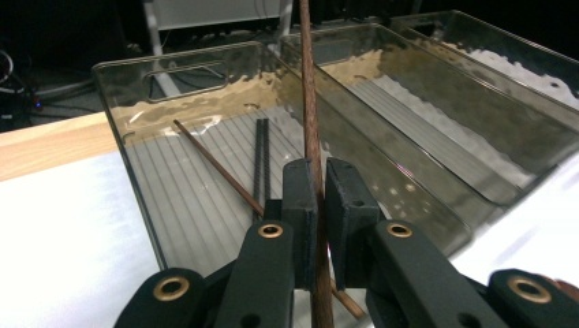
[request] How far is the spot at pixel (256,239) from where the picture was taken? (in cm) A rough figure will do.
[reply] 7 cm
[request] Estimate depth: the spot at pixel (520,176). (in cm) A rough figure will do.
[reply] 32 cm
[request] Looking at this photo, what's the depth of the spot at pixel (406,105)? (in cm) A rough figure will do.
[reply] 39 cm
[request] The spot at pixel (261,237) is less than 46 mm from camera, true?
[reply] no
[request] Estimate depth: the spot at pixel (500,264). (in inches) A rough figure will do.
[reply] 10 in
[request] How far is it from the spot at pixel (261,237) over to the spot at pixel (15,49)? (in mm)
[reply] 1674 mm
